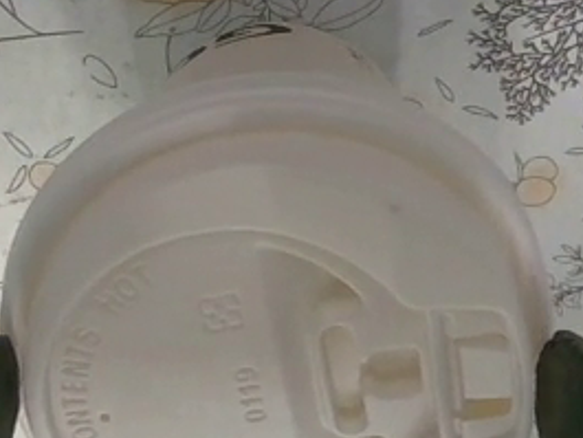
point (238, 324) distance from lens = 0.131 m
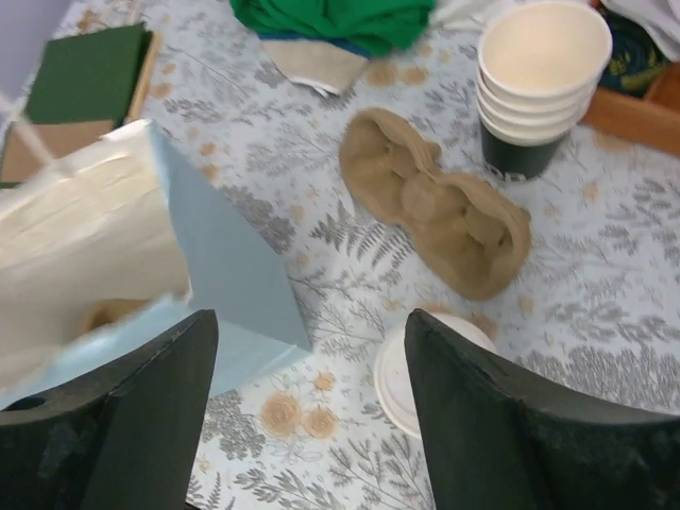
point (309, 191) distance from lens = 0.534 m
